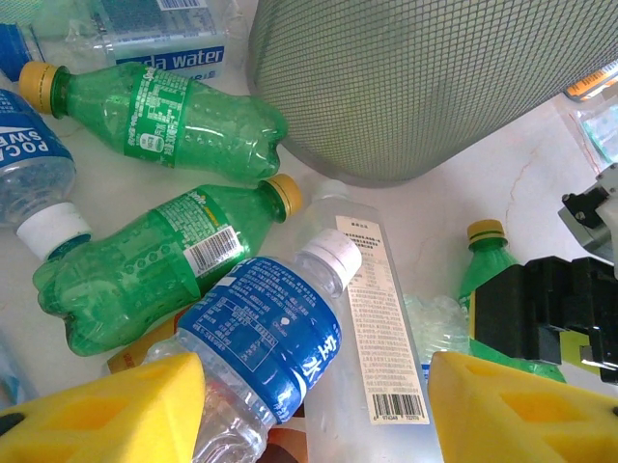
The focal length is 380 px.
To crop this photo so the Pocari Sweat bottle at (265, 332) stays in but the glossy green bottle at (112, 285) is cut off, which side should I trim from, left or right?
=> left
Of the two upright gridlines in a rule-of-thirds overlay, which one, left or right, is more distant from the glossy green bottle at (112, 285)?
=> right
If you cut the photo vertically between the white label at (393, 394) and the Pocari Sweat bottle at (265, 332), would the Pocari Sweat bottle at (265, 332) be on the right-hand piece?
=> no
